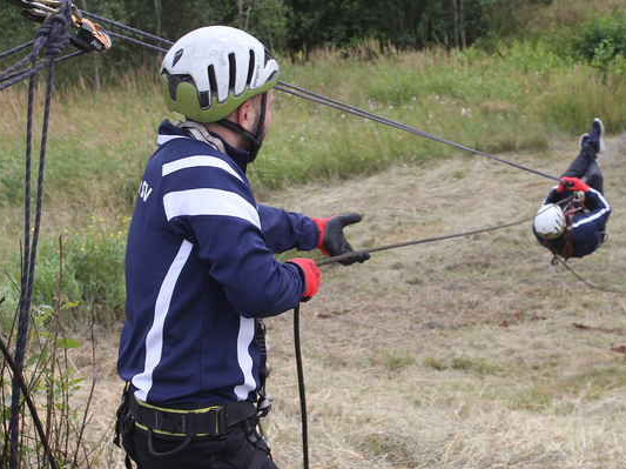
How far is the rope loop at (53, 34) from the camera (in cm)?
188.0
